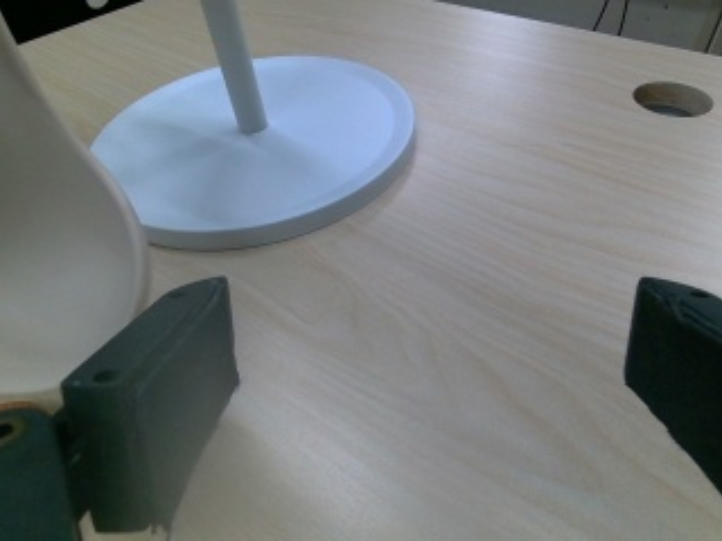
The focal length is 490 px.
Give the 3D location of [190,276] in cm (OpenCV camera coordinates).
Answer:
(-8.4, 0.3, 24.8)

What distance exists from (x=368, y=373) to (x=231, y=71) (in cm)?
20.2

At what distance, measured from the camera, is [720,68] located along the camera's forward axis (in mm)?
341

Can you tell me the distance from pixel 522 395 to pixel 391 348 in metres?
0.055

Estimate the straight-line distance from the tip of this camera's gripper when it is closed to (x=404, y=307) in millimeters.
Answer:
108

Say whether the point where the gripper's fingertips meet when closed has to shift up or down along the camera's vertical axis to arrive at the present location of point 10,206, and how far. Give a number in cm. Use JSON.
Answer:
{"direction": "up", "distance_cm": 2.5}

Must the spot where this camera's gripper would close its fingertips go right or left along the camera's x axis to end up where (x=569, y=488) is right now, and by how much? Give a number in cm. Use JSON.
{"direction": "right", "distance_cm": 5.5}

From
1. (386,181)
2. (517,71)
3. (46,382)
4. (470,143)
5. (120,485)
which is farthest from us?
(517,71)

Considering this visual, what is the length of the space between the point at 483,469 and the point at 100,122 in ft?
1.181

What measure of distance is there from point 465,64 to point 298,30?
174 millimetres

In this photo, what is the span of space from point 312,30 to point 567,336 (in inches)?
15.20

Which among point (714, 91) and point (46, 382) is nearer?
point (46, 382)

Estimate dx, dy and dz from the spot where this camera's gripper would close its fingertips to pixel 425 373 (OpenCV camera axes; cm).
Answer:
(1.1, 3.5, 8.3)

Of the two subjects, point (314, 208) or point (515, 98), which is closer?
point (314, 208)

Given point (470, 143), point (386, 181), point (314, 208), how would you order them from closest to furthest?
point (314, 208)
point (386, 181)
point (470, 143)

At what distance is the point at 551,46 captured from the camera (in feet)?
1.287

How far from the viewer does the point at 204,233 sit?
0.828 ft

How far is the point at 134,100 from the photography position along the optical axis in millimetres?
394

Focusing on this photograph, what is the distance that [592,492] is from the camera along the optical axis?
157 mm

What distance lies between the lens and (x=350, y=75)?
0.361 m

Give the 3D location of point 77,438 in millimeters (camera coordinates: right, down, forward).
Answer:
(-37, 22, 65)

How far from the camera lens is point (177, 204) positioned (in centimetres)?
27.2

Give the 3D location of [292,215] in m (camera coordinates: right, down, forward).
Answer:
(-0.035, -0.028, 0.253)

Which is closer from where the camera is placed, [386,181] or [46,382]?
[46,382]

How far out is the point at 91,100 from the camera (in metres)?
0.400

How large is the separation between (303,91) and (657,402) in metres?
0.319

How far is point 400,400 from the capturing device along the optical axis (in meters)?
0.188
